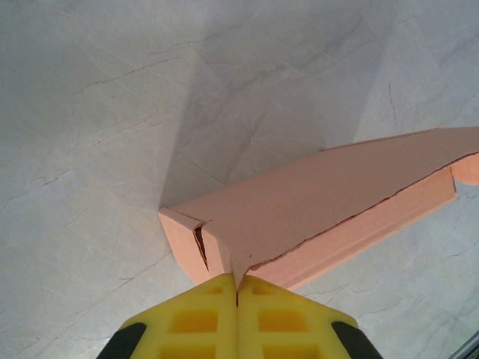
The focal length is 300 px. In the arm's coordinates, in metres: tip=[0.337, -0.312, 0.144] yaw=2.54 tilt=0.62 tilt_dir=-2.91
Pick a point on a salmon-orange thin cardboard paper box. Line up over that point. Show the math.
Salmon-orange thin cardboard paper box: pixel (383, 192)
Spot straight below the gripper: (163, 233)
Error right in the image ≈ 0.065 m
Error up in the image ≈ 0.029 m
Image right, in the arm's axes = (cos(yaw), sin(yaw)) = (cos(2.54), sin(2.54)) = (-0.824, 0.566)
Image up, in the arm's axes = (-sin(yaw), cos(yaw)) = (-0.566, -0.824)
Move = error right × image right + error up × image up = 0.065 × (-0.824, 0.566) + 0.029 × (-0.566, -0.824) = (-0.070, 0.013) m
New position = tip + move = (0.337, -0.312) + (-0.070, 0.013) = (0.267, -0.299) m
Distance to move = √((-0.070)² + 0.013²) = 0.071 m
Already lined up (within 0.02 m)? 0.071 ≥ 0.02, so no
